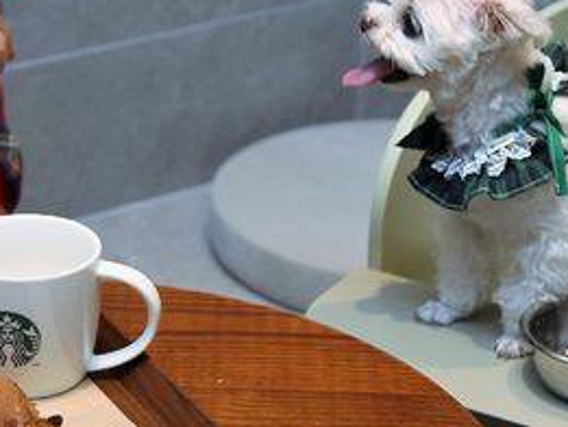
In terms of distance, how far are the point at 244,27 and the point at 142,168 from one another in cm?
21

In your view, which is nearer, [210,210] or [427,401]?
[427,401]

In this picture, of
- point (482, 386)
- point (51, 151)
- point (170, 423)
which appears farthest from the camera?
point (51, 151)

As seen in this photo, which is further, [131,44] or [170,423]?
[131,44]

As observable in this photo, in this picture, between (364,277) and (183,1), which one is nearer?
(364,277)

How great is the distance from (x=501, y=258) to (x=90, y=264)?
34cm

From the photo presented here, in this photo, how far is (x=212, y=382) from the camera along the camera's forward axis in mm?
907

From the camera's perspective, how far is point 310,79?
210 cm

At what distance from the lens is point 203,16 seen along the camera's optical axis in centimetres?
195

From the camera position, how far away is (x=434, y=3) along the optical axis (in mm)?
998

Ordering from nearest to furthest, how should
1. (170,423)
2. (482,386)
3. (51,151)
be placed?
1. (170,423)
2. (482,386)
3. (51,151)

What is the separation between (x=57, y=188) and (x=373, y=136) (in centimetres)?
42

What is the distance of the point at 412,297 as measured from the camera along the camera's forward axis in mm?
1158

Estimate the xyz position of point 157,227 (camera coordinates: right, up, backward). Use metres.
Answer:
(-0.15, -0.02, -1.93)

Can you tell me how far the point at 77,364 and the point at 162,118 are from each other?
1.12 meters

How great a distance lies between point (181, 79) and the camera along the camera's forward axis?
196 centimetres

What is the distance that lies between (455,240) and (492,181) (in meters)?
0.09

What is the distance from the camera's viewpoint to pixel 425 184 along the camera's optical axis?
3.44 ft

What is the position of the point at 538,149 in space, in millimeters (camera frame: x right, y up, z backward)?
(158, 40, -1025)

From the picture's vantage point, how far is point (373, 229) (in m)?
1.20

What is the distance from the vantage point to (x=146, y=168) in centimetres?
199

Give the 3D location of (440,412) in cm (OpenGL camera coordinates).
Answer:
(8, -11, -88)

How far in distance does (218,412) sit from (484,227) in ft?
0.94
